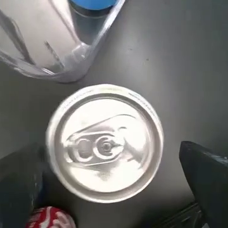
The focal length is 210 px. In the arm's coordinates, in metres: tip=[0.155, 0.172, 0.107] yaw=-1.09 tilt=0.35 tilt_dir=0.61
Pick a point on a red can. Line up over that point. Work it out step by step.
Red can: at (48, 218)
Where the gripper would land: (108, 130)
Gap right in the image ≈ -0.057 m
Gap up in the image ≈ -0.082 m
Image right, in the arm's axes = (cos(yaw), sin(yaw)) = (cos(-1.09), sin(-1.09)) = (0.462, -0.887)
Image up, in the arm's axes = (-sin(yaw), cos(yaw)) = (0.887, 0.462)
Move = gap right * image right + gap up * image up = -0.057 * (0.462, -0.887) + (-0.082) * (0.887, 0.462) = (-0.099, 0.013) m
Target = tip + move = (0.155, 0.172) + (-0.099, 0.013) = (0.056, 0.185) m
Length of the move = sqrt((-0.099)^2 + 0.013^2) = 0.100 m
Lined up already (within 0.02 m)? 0.100 >= 0.02, so no
